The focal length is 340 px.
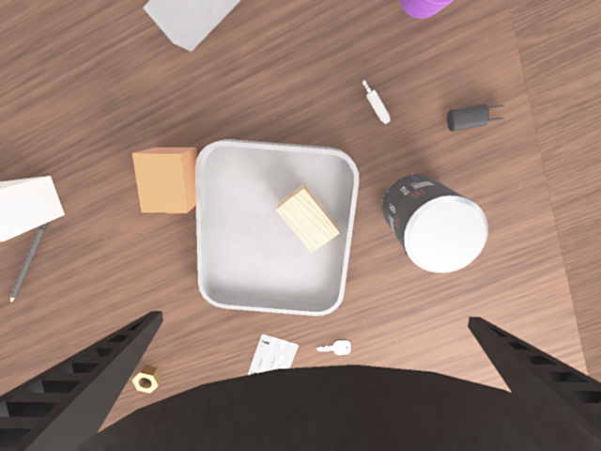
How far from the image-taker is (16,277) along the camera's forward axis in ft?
1.49

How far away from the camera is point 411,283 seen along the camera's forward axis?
0.44 metres

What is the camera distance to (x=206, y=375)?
50.1 centimetres

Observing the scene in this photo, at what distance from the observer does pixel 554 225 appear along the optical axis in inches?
16.15

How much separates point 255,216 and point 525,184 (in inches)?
12.57

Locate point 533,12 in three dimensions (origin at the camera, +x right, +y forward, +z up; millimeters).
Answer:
(724, 1052, 660)

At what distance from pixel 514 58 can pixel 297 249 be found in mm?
313

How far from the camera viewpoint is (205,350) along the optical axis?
486 millimetres

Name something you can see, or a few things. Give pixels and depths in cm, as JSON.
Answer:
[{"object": "card", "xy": [272, 354], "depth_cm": 48.4}, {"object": "block", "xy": [307, 217], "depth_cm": 38.0}, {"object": "key", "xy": [337, 347], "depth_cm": 47.4}, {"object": "can", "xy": [434, 223], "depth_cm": 29.8}, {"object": "plug", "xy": [377, 104], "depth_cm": 36.1}, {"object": "charger", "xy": [470, 116], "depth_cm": 35.5}]

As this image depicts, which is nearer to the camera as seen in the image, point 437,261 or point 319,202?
point 437,261

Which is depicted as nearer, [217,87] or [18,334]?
[217,87]

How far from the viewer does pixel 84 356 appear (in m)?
0.09

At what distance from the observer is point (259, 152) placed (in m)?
0.39

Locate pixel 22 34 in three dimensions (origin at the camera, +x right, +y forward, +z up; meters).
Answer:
(-0.294, 0.358, 0.202)

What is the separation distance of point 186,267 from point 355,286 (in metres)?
0.22

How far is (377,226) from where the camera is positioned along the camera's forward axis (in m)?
0.42

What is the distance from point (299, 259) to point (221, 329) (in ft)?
0.51

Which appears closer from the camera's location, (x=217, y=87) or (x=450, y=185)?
(x=217, y=87)
